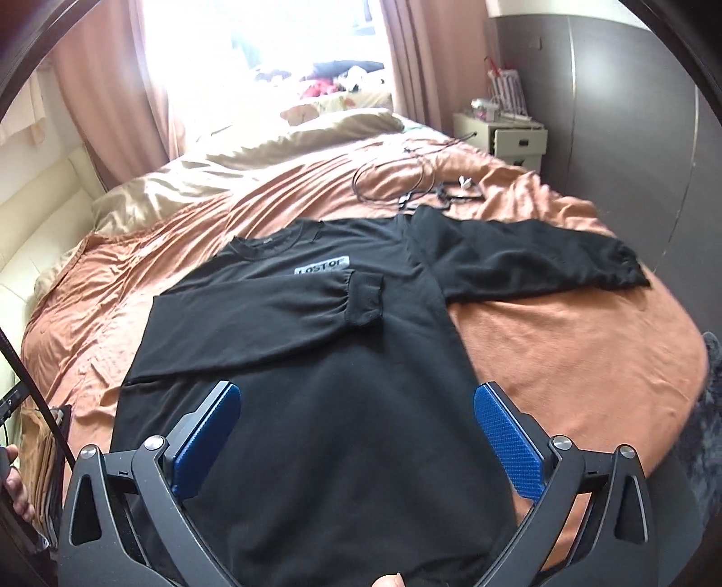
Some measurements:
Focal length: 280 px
- true distance the surface at 457,304 to the surface at 514,118: 140.2 centimeters
- the surface at 457,304 depth estimate: 39.4 centimeters
- depth reading for the surface at 514,118: 111.2 centimeters
- closer one (the surface at 132,166, the surface at 521,431): The surface at 521,431
- proximity winner the surface at 351,359 vs the surface at 159,202: The surface at 351,359
- real distance the surface at 132,166 to the surface at 521,431: 196.7 centimeters
